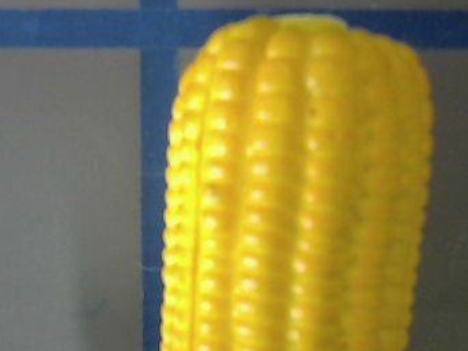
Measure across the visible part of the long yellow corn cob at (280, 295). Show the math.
Actual span ≈ 4.6 cm
Edge pixels: (164, 290), (410, 301)
Span in pixels = sqrt((410 - 164)^2 + (301 - 290)^2) = 246 px
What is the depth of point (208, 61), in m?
0.110
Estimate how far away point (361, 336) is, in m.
0.112
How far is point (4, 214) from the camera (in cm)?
16.9
